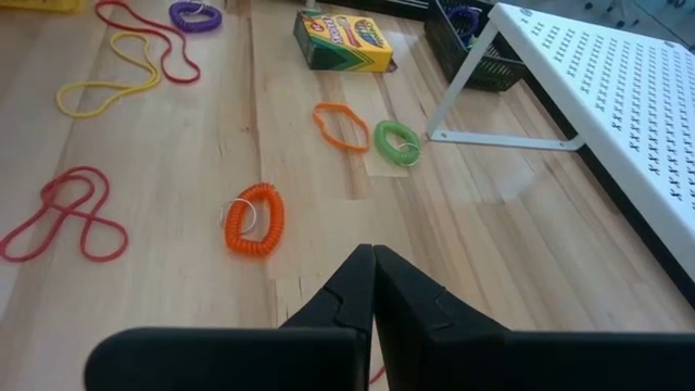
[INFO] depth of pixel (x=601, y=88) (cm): 22.5
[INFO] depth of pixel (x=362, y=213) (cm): 28.8
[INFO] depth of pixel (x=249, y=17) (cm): 41.2
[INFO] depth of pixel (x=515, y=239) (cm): 31.7
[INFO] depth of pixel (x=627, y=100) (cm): 22.5
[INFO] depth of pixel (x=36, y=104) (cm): 26.5
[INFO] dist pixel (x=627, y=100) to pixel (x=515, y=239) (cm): 13.9
